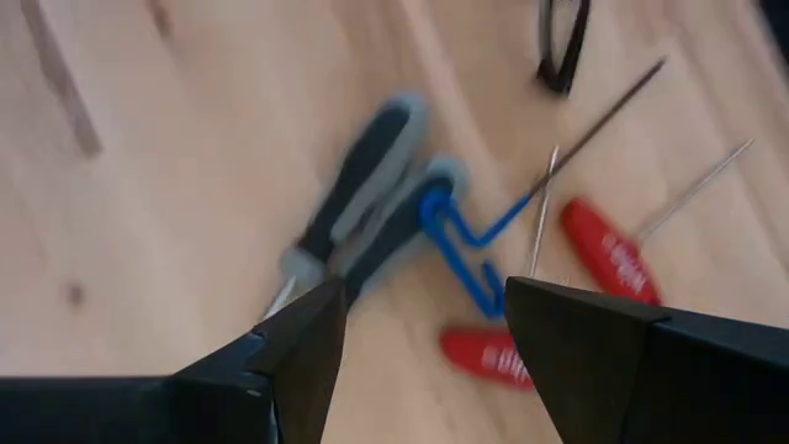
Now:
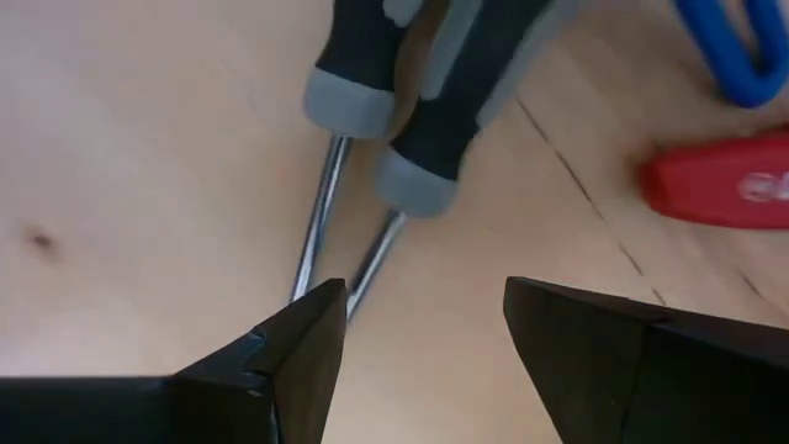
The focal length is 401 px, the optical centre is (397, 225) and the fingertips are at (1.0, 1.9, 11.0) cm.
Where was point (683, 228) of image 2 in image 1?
[463, 374]
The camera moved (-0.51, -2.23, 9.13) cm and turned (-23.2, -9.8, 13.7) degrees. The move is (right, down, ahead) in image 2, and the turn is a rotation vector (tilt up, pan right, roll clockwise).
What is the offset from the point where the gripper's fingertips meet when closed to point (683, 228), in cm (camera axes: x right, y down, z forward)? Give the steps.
Same point in image 1: (463, 374)
Lens distortion: small
With the camera's turn undone = (463, 374) rotated by (23.2, 9.8, -13.7) degrees = (545, 182)
Parallax in x = 545 − 683 = -138 px
Pixels from centre = 545 − 397 = 148 px
Depth = (focal length × move right − pixels from centre × move ahead) / parallax = (401 × (-0.51) − 148 × 9.13) / (-138) = (-204.51 − 1351.24) / (-138) = -1555.75 / (-138) = 11.3 cm
Right of the camera = (x − centre x) × depth / focal length = (683 − 397) × 11.3 / 401 = 8.1 cm
Down from the camera = (y − centre y) × depth / focal length = (228 − 225) × 11.3 / 401 = 0.1 cm
From the fingertips = (right, down, depth) − fingertips = (8.1, 0.1, 11.3) − (1.0, 1.9, 11.0) = (7.1, -1.8, 0.3) cm
Would closing now pinch that exact spot? no
